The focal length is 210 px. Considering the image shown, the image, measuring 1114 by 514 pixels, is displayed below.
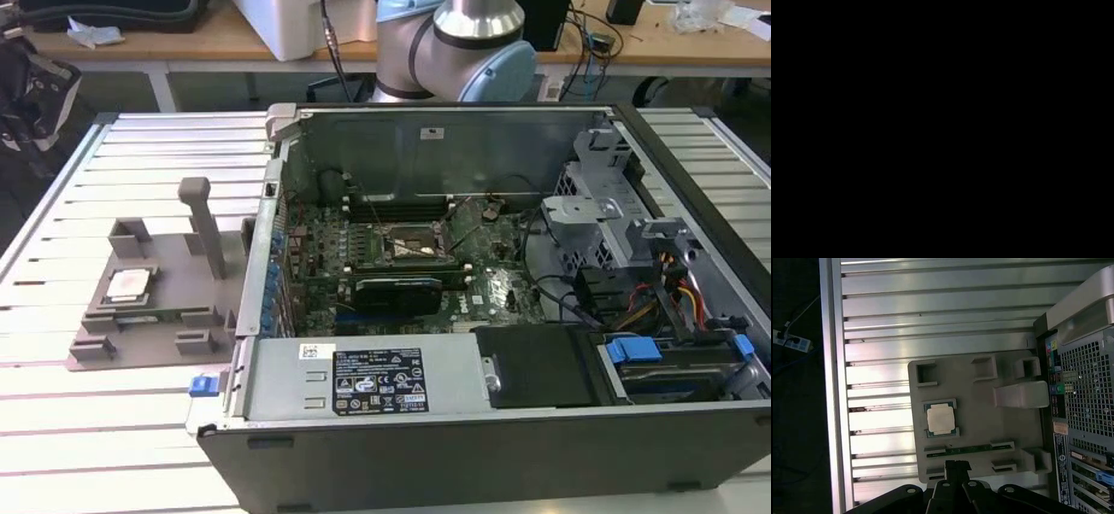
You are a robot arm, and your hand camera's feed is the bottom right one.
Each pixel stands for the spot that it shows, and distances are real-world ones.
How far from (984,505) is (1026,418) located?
30.1 centimetres

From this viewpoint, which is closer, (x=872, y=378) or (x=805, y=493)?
(x=872, y=378)

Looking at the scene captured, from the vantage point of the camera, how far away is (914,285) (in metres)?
0.373

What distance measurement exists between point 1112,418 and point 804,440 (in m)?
1.303

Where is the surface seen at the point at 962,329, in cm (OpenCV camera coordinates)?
(3.5, -10.4, 37.2)

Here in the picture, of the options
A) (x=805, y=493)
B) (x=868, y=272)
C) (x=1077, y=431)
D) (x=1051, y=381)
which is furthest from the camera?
(x=805, y=493)

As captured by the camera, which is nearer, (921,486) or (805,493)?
(921,486)

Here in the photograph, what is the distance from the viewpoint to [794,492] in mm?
1114

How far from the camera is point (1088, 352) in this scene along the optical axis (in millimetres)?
258

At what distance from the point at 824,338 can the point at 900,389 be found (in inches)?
6.21

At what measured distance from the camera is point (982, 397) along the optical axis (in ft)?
1.187

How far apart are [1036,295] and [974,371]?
0.180 meters

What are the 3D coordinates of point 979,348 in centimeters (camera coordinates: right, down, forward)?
(6.4, -7.1, 37.0)

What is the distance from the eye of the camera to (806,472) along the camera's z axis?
43.85 inches

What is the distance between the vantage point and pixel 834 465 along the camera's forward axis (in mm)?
355

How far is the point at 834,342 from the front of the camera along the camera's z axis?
36.7cm

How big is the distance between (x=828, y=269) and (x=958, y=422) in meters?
0.352

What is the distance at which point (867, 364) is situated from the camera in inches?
14.44

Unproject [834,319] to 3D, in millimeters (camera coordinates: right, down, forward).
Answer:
(-190, -122, 369)

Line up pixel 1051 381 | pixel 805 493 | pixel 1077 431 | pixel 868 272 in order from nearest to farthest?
pixel 1077 431 → pixel 1051 381 → pixel 868 272 → pixel 805 493

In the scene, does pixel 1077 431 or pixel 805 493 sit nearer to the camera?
pixel 1077 431

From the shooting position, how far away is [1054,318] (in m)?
0.300

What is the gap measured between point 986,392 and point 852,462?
0.849 ft
